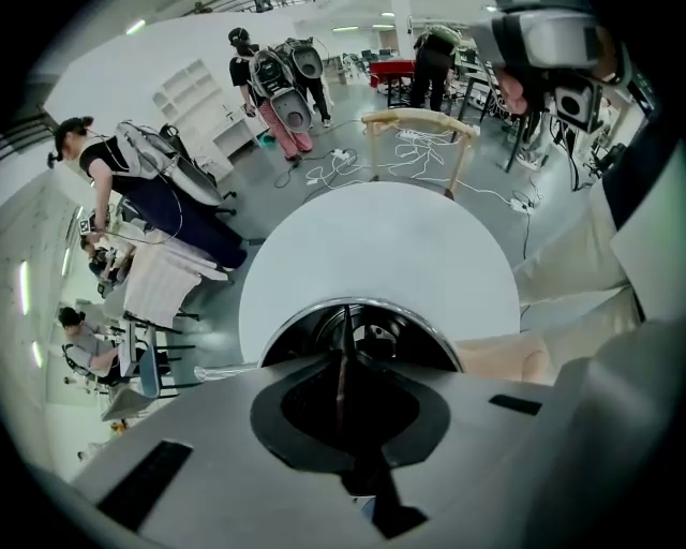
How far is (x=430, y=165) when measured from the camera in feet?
3.806

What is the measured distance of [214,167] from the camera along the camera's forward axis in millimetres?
2183

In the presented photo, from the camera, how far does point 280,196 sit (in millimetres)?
1537

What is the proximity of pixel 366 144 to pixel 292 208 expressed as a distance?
3.589 ft

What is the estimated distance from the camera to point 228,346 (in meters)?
1.103

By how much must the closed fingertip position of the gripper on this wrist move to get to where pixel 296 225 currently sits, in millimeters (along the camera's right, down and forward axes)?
(-111, -154, 232)

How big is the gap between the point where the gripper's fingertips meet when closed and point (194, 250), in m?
1.399

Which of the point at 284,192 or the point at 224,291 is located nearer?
the point at 224,291

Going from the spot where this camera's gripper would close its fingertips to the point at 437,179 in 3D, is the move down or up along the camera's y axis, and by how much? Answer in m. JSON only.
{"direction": "up", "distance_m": 0.792}

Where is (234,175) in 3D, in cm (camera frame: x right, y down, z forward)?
(-182.5, -161.0, 217.7)

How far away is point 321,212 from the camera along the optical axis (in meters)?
0.336

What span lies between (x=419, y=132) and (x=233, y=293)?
250.0cm

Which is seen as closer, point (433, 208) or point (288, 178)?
point (433, 208)

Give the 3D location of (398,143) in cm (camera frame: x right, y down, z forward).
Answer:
(56.3, -132.1, 136.5)

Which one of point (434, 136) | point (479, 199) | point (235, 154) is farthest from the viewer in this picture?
point (235, 154)

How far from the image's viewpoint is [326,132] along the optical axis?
1866mm

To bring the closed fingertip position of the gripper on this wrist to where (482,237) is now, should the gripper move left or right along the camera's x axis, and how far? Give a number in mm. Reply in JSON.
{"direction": "right", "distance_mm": 239}

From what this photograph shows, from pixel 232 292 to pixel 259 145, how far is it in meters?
2.774

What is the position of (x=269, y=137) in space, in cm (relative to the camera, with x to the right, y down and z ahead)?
(-130.9, -237.7, 224.8)

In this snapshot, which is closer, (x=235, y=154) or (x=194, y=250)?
(x=194, y=250)

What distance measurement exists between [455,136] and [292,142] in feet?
5.962

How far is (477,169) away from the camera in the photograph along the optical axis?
103.1 cm

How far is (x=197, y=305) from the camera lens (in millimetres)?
1338

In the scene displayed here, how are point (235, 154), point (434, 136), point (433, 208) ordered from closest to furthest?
point (433, 208), point (434, 136), point (235, 154)

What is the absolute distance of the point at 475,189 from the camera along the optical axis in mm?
977

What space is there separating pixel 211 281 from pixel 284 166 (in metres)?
1.587

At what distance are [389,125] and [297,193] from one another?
1187mm
